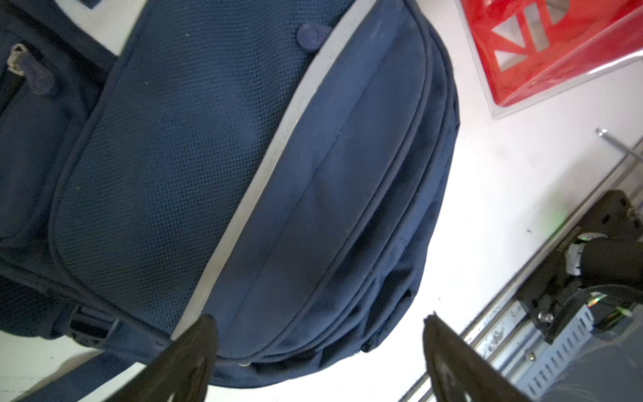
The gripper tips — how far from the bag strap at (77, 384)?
26.0 cm
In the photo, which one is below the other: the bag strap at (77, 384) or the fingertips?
the bag strap at (77, 384)
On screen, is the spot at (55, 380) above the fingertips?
no
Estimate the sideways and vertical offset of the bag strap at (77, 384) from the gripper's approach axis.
left: 21.5 cm / down: 13.7 cm
